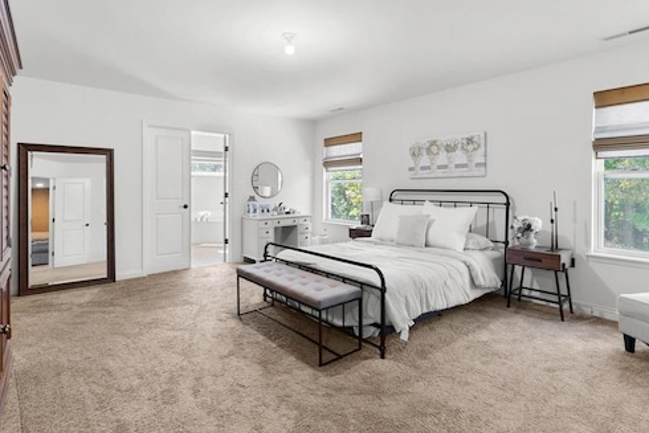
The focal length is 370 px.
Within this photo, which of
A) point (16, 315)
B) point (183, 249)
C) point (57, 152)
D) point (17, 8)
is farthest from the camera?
point (183, 249)

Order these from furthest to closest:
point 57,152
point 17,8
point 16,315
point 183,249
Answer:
1. point 183,249
2. point 57,152
3. point 16,315
4. point 17,8

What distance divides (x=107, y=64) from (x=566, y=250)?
4.95m

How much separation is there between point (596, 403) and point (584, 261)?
1.92m

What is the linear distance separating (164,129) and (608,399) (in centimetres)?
537

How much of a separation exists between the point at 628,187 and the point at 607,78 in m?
1.03

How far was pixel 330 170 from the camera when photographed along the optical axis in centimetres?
679

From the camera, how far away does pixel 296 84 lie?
448 centimetres

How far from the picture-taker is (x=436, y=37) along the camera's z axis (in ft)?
10.4

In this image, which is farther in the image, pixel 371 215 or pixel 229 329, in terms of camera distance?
pixel 371 215

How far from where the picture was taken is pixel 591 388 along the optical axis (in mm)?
2447

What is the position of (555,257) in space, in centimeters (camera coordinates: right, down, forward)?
(211, 36, 357)

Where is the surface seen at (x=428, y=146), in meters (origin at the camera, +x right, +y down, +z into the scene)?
(1.38, -0.95, 5.03)

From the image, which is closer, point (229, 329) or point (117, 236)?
point (229, 329)

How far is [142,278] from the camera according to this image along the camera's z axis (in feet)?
16.3

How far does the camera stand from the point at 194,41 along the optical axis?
3134mm

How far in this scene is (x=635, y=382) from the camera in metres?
2.53

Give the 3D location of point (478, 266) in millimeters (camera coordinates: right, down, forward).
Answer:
(1473, 471, 3717)

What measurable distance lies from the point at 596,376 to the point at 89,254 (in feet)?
17.2

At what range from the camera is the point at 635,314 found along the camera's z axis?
9.30 feet

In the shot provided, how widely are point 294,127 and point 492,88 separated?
11.1 feet

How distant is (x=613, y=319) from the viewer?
3.63 metres

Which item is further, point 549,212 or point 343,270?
point 549,212
